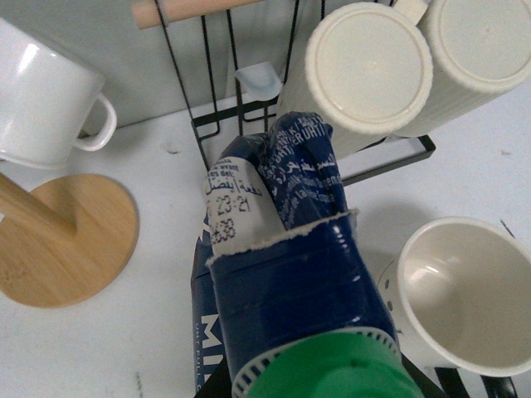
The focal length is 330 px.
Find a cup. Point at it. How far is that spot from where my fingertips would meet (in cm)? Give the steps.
Where the fingertips would meet: at (294, 273), depth ≈ 10.2 cm
Cup: at (456, 292), depth ≈ 27.2 cm
Forward = object depth - fingertip depth = 27.2 - 10.2 = 17.0 cm
Right of the fingertips ≈ 14.9 cm
Down from the fingertips ≈ 5.2 cm
Straight-line distance = sqrt(forward^2 + right^2 + down^2) = sqrt(17.0^2 + 14.9^2 + 5.2^2) = 23.2 cm
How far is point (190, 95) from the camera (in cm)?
34.9
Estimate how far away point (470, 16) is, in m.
0.192
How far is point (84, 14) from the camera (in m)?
0.223
